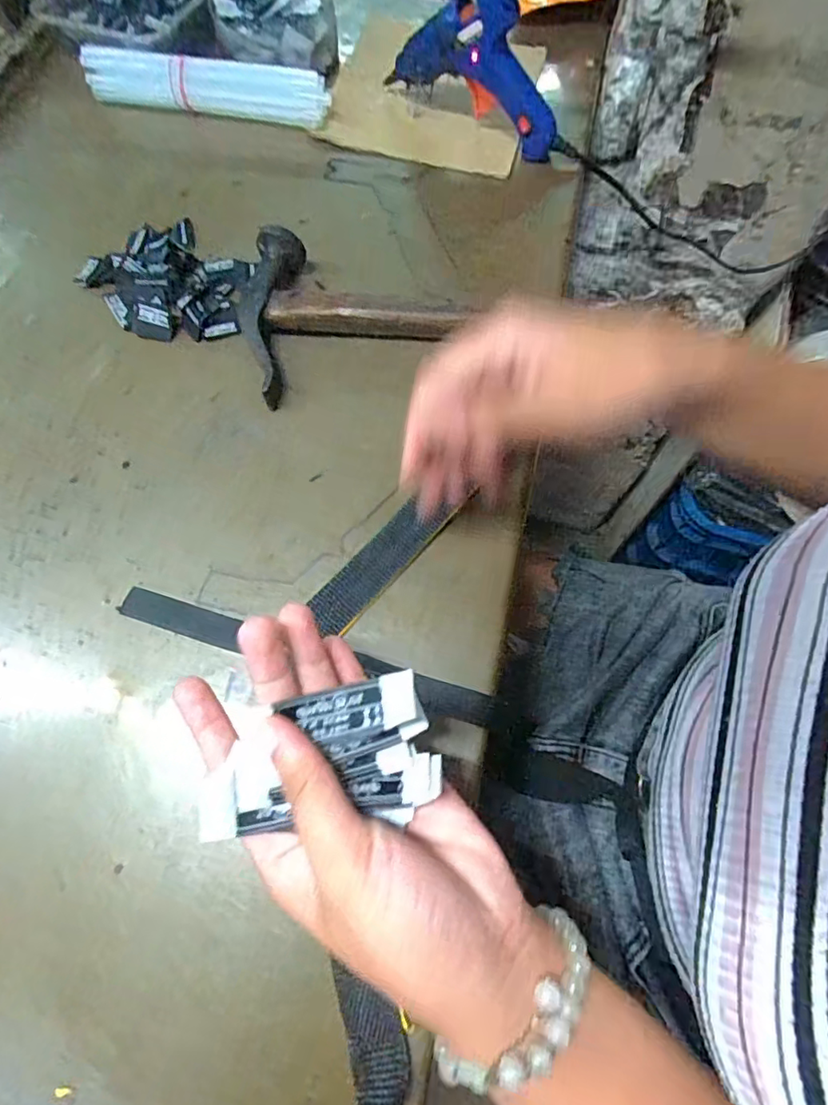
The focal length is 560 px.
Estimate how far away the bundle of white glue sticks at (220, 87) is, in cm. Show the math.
Endpoints: (83, 70), (331, 103)
Actual span ≈ 19.0 cm
Apparent span = √((331 − 83)² + (103 − 70)²) = 250 px
Distance = focal length × actual span ÷ apparent span = 560 × 19.0 ÷ 250 = 42.6 cm
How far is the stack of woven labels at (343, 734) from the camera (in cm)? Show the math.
Endpoints: (198, 814), (441, 757)
Actual span ≈ 9.1 cm
Apparent span = √((441 − 198)² + (814 − 757)²) = 250 px
Distance = focal length × actual span ÷ apparent span = 560 × 9.1 ÷ 250 = 20.4 cm
